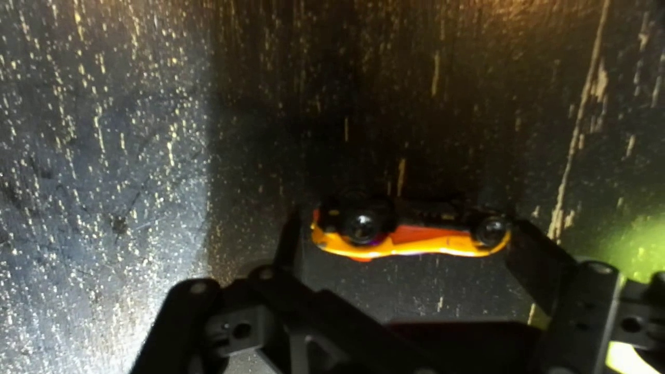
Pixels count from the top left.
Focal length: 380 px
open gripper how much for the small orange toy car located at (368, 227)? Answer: It measures about 21 millimetres.
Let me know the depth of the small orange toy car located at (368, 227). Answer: About 132 millimetres from the camera.
